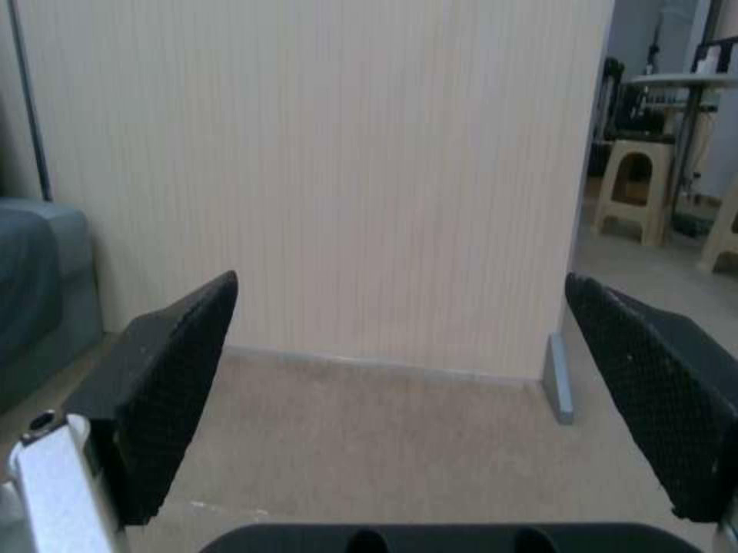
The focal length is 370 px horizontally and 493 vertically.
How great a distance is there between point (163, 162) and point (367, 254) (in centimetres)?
52.0

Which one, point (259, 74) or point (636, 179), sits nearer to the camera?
point (259, 74)

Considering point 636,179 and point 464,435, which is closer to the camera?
point 464,435

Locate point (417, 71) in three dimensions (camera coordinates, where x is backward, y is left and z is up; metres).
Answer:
(-0.801, -0.103, 0.327)

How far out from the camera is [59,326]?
878 mm

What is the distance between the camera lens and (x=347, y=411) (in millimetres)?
854

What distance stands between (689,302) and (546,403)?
1032 millimetres

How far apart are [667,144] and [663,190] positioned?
192 mm

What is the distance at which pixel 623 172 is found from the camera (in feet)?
7.756

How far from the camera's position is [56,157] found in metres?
0.937

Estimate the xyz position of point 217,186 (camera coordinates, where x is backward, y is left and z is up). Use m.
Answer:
(-0.916, 0.367, 0.165)

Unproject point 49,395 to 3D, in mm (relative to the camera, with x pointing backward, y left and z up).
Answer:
(-832, 704, -197)

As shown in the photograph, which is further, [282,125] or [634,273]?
[634,273]

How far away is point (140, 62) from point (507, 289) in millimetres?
941

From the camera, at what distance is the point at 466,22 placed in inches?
30.12

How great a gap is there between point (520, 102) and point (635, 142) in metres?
1.886

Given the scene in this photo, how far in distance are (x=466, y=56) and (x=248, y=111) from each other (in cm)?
48.5

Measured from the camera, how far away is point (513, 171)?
837mm

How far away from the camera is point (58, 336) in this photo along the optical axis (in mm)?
879

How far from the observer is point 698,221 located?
244.2cm

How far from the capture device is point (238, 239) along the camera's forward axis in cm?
94.7
